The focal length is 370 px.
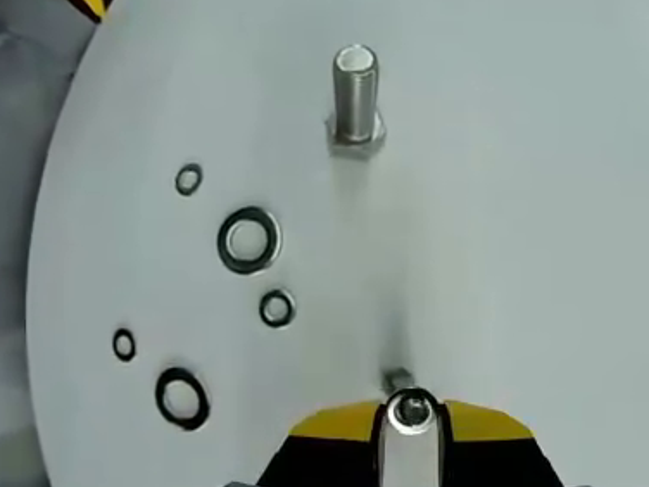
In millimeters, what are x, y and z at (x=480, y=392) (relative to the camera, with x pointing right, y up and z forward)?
(75, -76, 160)

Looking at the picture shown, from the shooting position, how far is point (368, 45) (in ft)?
0.684

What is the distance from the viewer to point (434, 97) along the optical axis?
19.6 cm

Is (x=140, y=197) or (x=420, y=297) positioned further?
(x=140, y=197)

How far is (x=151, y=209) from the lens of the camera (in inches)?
7.83

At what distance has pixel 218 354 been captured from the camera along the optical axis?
0.178 m

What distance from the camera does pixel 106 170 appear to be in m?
0.209

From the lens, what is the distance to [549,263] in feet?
0.556

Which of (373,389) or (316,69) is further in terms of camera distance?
(316,69)

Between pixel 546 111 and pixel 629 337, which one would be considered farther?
pixel 546 111

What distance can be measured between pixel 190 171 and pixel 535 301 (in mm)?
204

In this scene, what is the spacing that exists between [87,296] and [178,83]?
146mm

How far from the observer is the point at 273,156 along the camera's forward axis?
0.197 metres

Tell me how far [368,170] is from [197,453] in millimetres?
180

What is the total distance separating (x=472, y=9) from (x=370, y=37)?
0.083 metres

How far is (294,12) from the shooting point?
0.725 feet

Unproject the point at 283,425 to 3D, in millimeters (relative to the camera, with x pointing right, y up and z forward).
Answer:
(-24, -90, 167)
